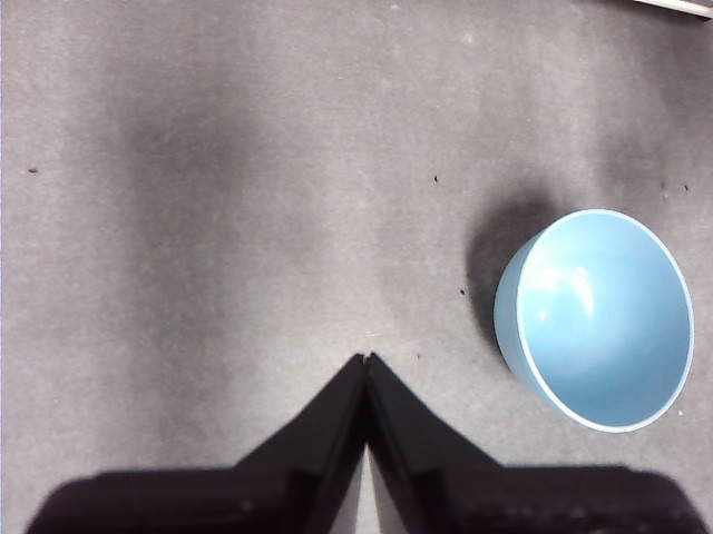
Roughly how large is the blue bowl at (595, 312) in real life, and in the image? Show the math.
True span ≈ 12.0 cm
Opposite edges: (516, 253), (684, 379)
Span in the image = √((684 - 516)² + (379 - 253)²) = 210 px
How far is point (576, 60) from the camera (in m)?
0.367
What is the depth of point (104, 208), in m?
0.250
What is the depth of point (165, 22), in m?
0.274
